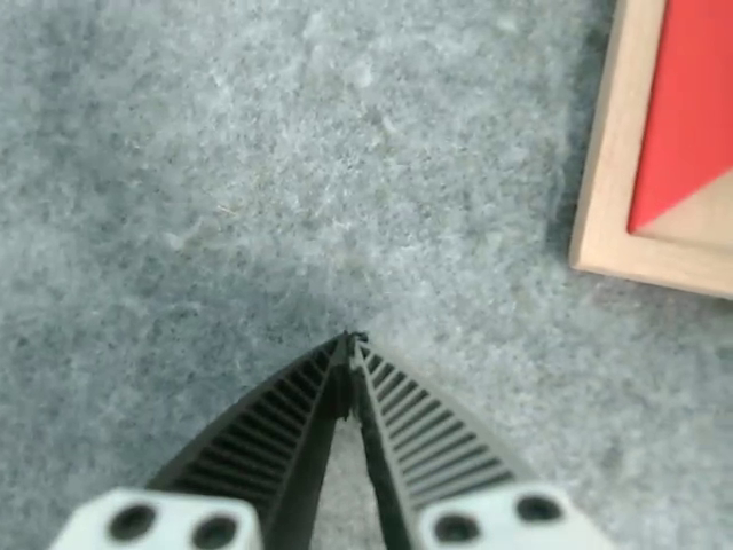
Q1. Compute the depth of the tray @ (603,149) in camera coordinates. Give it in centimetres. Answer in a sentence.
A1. In this image, the depth of the tray @ (603,149) is roughly 12.5 cm.

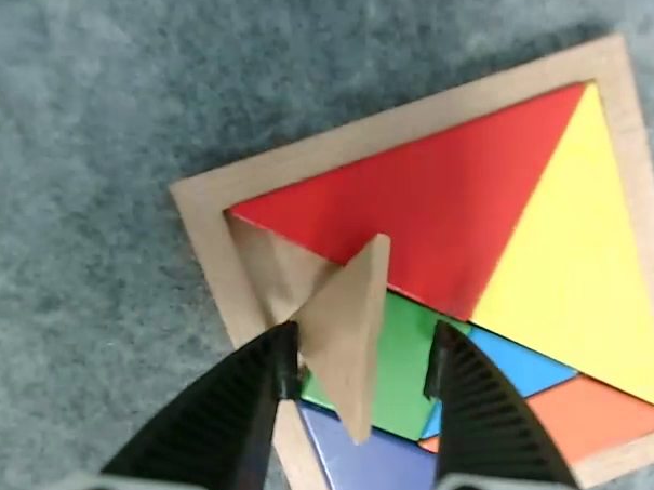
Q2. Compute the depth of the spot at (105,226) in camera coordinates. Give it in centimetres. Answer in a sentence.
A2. In this image, the depth of the spot at (105,226) is roughly 13.0 cm.

